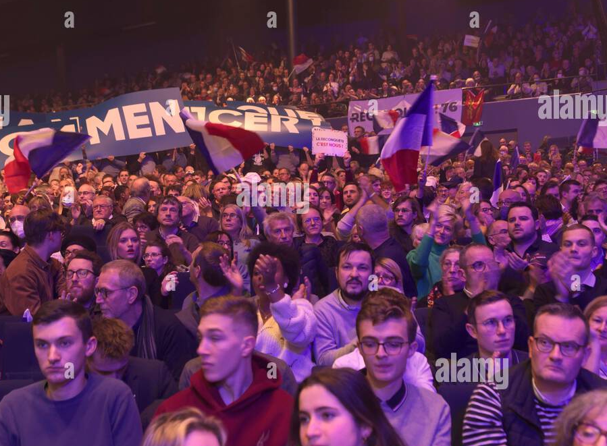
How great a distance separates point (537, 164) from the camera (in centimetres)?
1275

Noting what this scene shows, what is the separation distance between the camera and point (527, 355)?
4.33 metres

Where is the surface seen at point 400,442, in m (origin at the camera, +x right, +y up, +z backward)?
(0.30, -0.68, -2.83)

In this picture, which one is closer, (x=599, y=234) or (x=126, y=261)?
(x=126, y=261)

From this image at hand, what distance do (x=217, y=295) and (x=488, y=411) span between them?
2.10 m

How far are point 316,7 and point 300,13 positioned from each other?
442mm

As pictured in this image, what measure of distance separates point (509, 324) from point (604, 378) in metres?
0.54

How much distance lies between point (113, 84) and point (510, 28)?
9.88 meters

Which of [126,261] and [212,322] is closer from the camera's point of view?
[212,322]

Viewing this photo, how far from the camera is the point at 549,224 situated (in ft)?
26.0

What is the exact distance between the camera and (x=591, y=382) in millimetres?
3529

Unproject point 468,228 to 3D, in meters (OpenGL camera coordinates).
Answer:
(1.29, -0.04, -7.13)

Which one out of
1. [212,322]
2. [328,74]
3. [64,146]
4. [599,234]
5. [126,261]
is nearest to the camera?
[212,322]

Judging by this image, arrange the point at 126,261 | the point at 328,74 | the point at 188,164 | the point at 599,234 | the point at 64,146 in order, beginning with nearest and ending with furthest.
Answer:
the point at 126,261, the point at 599,234, the point at 64,146, the point at 188,164, the point at 328,74

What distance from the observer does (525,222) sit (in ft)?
21.0

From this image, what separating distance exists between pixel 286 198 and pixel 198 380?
6269 millimetres

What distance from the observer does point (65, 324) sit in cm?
353

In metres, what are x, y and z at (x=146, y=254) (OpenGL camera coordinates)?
(-1.12, -0.22, -6.42)

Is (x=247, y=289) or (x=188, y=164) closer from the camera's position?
(x=247, y=289)

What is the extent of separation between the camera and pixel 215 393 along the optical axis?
11.6ft

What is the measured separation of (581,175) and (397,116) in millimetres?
2654

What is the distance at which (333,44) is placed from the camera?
2267cm

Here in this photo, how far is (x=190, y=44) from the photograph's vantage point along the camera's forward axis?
24.6 metres
